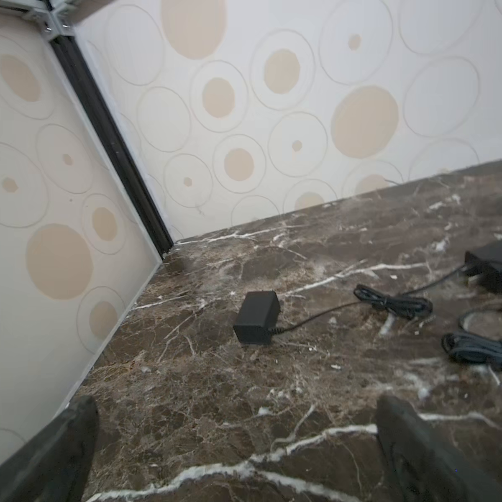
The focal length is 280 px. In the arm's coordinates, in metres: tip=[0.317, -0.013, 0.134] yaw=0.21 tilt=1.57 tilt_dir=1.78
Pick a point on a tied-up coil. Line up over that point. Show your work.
Tied-up coil: at (396, 303)
Where the gripper would land: below the image
Gap right in the image ≈ 0.119 m
Gap up in the image ≈ 0.142 m
Image right, in the arm's axes = (cos(yaw), sin(yaw)) = (cos(0.21), sin(0.21)) = (0.978, 0.208)
Image up, in the arm's axes = (-sin(yaw), cos(yaw)) = (-0.208, 0.978)
Move = gap right × image right + gap up × image up = 0.119 × (0.978, 0.208) + 0.142 × (-0.208, 0.978) = (0.087, 0.164) m
Goal = tip + move = (0.317, -0.013) + (0.087, 0.164) = (0.404, 0.151) m
Distance to move = √(0.087² + 0.164²) = 0.186 m
Lined up already (within 0.02 m)? 0.186 ≥ 0.02, so no
